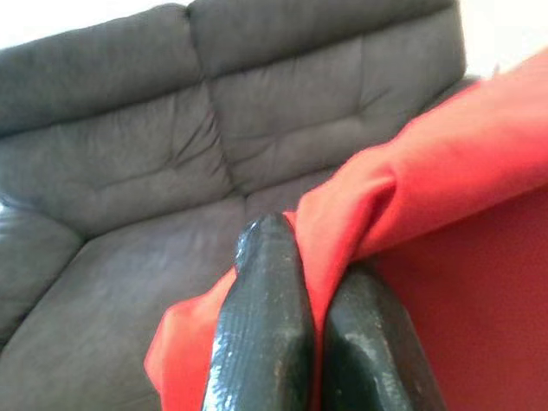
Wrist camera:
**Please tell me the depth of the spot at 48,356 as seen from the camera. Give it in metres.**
Looks like 0.596 metres.

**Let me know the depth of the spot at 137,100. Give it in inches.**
Its depth is about 36.2 inches.

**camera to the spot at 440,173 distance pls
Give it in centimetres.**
Looks like 6.2 centimetres.

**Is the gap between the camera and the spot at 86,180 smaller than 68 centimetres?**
No

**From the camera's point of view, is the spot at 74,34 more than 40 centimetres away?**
Yes

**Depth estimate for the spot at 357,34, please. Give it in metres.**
It's about 0.876 metres away.

